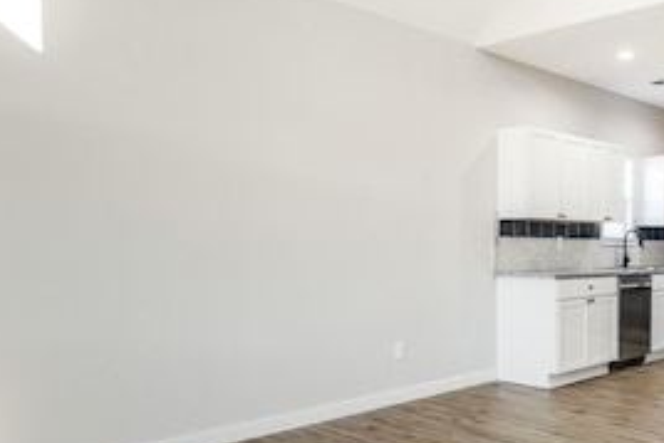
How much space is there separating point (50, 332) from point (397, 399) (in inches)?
93.1

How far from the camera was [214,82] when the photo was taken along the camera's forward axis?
14.6 ft

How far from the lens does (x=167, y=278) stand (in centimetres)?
426

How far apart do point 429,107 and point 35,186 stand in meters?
2.77

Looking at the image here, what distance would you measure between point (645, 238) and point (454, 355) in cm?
324

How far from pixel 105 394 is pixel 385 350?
190 cm

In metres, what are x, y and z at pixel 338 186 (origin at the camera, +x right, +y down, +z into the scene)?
(0.08, -0.23, 4.96)

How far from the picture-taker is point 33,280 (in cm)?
388

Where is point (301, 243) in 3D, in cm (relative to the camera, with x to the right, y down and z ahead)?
(-16, 15, 478)

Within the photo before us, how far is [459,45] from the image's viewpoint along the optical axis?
5703 millimetres

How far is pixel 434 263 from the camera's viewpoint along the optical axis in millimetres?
5473

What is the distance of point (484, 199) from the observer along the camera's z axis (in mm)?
5827

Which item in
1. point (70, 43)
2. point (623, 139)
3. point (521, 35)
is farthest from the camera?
point (623, 139)

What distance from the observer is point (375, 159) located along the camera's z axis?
16.9 ft

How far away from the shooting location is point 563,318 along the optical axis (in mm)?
5400

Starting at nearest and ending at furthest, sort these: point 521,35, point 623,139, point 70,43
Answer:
1. point 70,43
2. point 521,35
3. point 623,139

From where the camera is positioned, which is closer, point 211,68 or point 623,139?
point 211,68

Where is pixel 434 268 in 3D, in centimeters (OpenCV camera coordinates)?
(82, 37, 547)

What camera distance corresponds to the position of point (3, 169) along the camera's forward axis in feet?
12.5

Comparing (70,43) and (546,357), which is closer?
(70,43)

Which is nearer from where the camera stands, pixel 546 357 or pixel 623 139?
pixel 546 357

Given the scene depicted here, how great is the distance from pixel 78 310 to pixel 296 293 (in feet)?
4.23

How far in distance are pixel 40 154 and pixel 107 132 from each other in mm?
342
